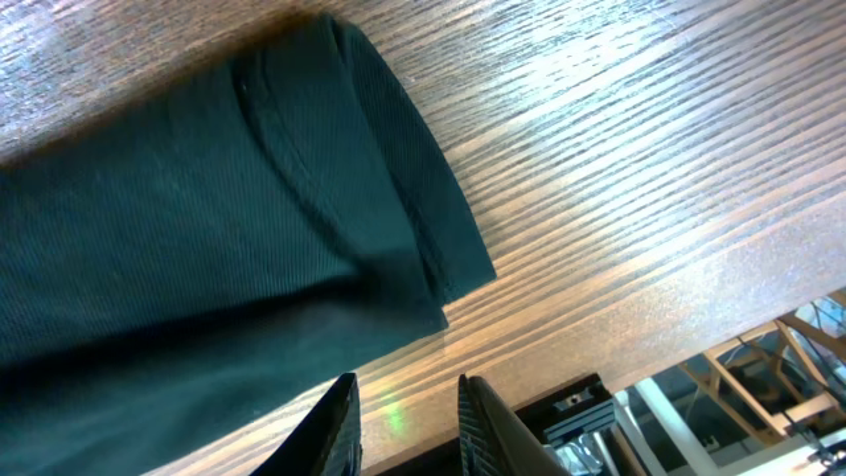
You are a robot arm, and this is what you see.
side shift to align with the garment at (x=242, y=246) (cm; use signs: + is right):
-5
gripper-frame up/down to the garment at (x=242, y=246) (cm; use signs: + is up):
2
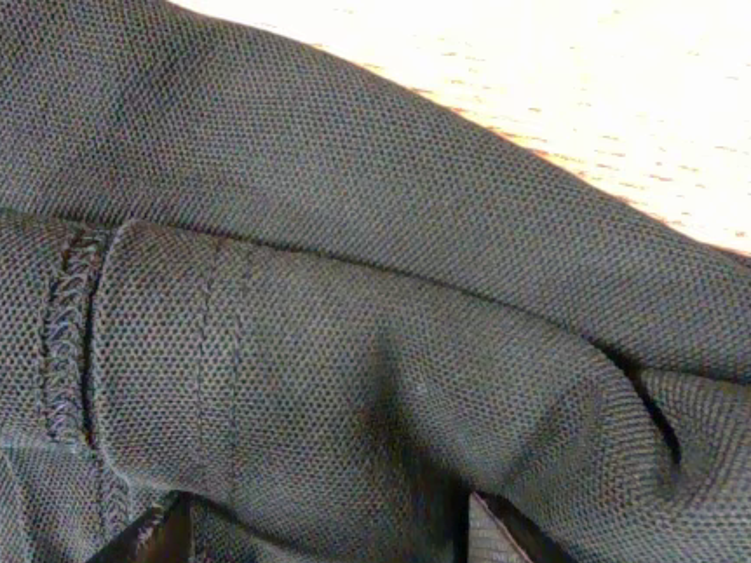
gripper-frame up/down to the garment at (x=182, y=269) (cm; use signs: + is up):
4
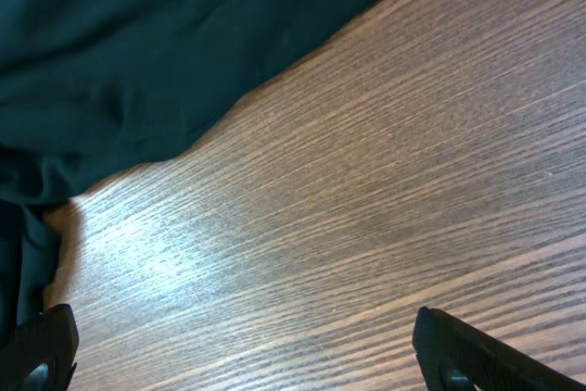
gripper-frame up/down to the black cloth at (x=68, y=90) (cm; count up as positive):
4
